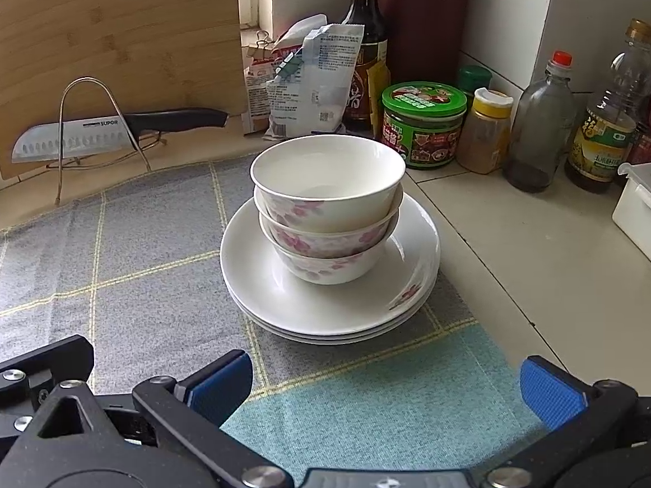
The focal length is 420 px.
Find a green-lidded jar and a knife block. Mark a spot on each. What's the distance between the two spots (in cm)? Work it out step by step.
Green-lidded jar: pixel (422, 112), depth ≈ 43.8 cm
Knife block: pixel (422, 0), depth ≈ 45.3 cm
Offset in the image plane ≈ 16.5 cm
Depth offset = 45.3 - 43.8 = 1.5 cm
Total distance = sqrt(offset in the image plane^2 + depth offset^2) = sqrt(16.5^2 + 1.5^2) = 16.6 cm
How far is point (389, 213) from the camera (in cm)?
28.5
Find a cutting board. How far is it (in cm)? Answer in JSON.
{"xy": [145, 18], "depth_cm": 36.5}
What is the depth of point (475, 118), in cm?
46.2
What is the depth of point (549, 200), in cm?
47.9
